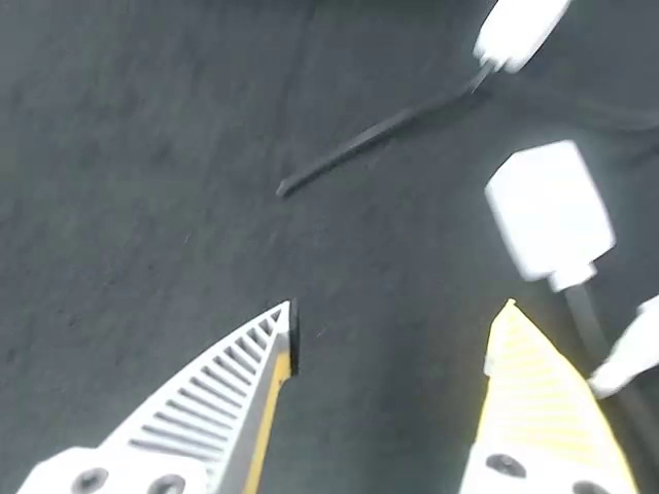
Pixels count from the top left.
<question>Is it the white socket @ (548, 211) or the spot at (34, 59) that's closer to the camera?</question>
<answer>The white socket @ (548, 211)</answer>
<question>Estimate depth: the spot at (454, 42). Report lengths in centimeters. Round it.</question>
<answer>25 cm</answer>
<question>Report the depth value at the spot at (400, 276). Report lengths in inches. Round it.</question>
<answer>8 in</answer>
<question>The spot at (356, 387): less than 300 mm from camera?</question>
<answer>Yep</answer>
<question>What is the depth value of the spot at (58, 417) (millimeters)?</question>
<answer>177 mm</answer>
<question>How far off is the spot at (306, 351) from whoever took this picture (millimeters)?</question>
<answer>186 mm</answer>
